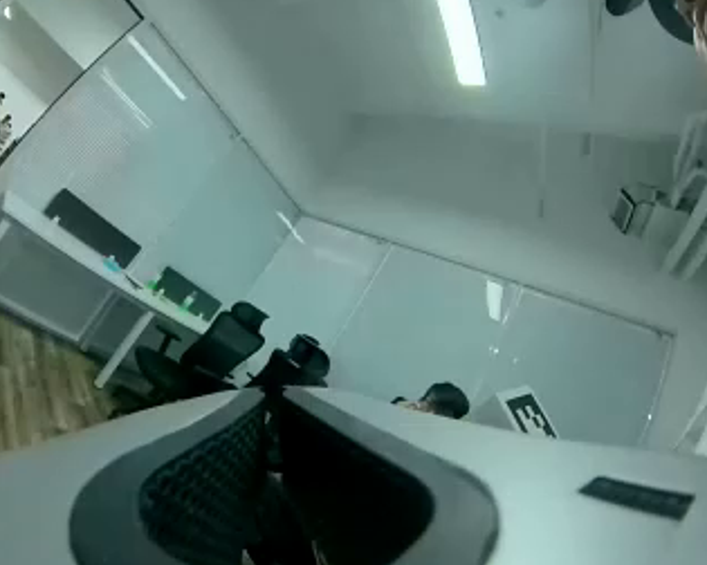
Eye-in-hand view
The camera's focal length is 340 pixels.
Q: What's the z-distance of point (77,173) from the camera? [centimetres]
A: Maybe 177.2 cm.
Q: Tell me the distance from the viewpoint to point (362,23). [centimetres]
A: 249.0 cm from the camera.
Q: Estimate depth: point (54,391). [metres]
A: 1.501 m.
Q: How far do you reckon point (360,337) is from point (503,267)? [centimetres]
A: That's roughly 129.9 cm.
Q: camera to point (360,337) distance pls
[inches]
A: Estimated at 116.4 in.
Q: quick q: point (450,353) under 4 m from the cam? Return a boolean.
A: true
